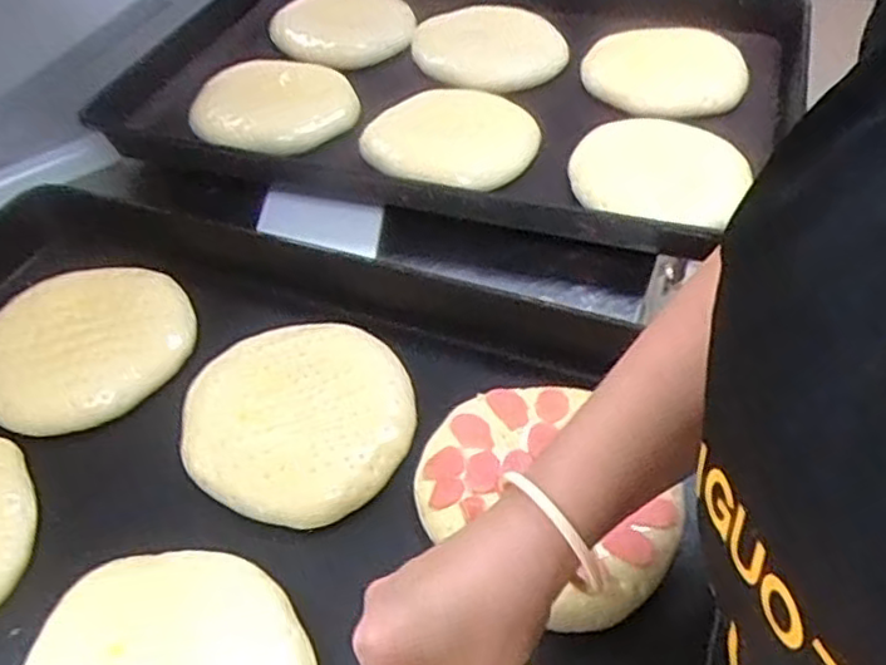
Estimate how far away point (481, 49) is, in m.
0.810
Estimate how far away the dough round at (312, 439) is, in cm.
51.2
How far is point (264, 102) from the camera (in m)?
0.728
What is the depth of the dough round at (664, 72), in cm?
79.3
